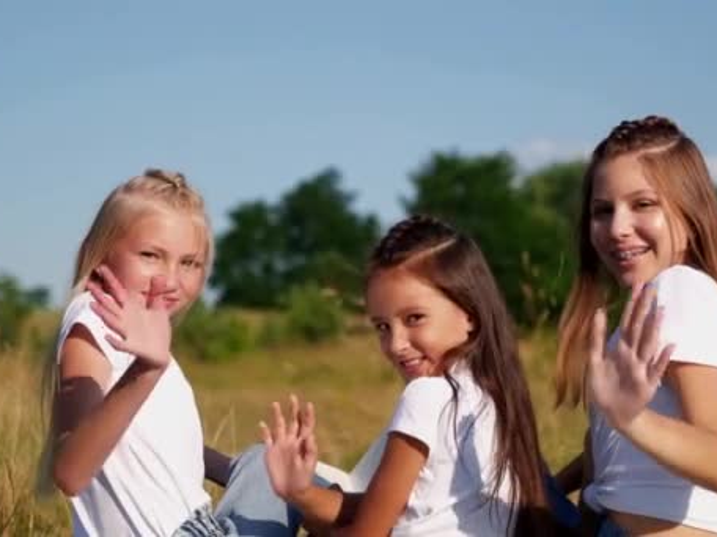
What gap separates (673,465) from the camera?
2.61 m

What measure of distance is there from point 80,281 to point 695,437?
1.43 metres

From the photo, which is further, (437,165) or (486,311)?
(437,165)

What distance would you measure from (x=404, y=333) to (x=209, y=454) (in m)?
0.80

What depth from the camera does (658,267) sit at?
3.13 m

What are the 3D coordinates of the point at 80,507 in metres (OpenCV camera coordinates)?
(-0.63, 0.54, 3.17)

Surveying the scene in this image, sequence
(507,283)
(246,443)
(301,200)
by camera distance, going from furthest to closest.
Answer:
(301,200), (507,283), (246,443)

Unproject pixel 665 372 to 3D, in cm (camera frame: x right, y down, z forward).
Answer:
(63, 21, 284)

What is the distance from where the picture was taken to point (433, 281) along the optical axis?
3.22m

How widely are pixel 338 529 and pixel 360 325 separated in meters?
15.0

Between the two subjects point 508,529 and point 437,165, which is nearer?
point 508,529

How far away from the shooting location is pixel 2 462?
15.5 feet

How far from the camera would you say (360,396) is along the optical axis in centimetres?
988

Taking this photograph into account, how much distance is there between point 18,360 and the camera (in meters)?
6.49

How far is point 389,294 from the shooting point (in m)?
3.24

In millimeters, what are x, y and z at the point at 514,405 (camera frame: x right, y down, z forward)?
(362, 318, 3213)

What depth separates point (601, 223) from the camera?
3.18 m

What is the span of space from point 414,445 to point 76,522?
81 cm

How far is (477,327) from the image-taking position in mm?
3295

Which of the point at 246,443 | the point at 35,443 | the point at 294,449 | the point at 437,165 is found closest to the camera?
the point at 294,449

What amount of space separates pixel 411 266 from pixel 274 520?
73cm

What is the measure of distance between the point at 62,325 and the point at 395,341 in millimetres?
753

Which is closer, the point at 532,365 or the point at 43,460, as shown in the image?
the point at 43,460
